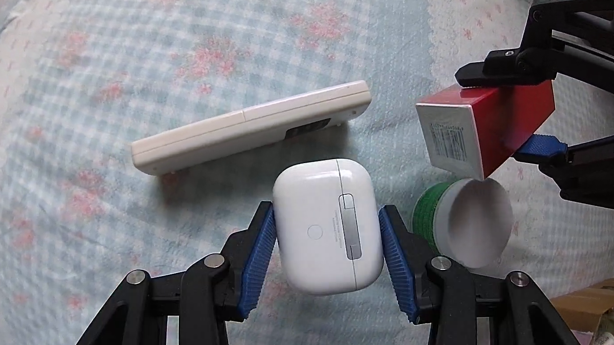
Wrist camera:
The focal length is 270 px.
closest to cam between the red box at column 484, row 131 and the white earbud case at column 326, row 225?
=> The white earbud case.
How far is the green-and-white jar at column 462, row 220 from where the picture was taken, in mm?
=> About 181 millimeters.
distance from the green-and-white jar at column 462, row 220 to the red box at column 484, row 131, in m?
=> About 0.080 meters.
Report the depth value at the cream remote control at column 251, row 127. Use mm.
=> About 161 millimeters.
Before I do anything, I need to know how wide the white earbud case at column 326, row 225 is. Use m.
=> About 0.042 meters.
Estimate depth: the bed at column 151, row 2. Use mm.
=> About 216 millimeters.
